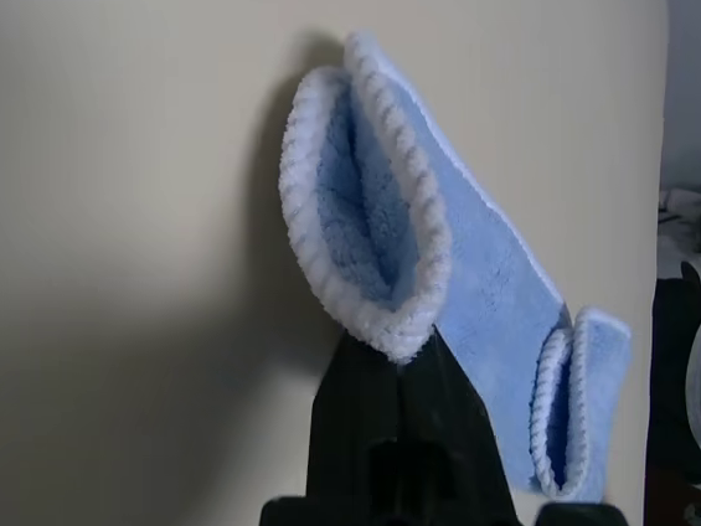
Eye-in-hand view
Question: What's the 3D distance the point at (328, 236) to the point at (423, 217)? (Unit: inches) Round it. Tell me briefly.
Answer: Roughly 1 inch in a straight line.

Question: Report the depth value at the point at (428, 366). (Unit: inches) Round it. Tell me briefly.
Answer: Estimated at 4 inches.

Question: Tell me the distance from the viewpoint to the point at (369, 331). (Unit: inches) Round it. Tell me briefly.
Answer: About 4 inches.

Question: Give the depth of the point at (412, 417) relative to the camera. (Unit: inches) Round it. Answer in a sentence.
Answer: I'd estimate 3 inches.

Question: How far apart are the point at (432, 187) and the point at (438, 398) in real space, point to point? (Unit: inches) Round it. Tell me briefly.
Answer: About 2 inches, straight-line.

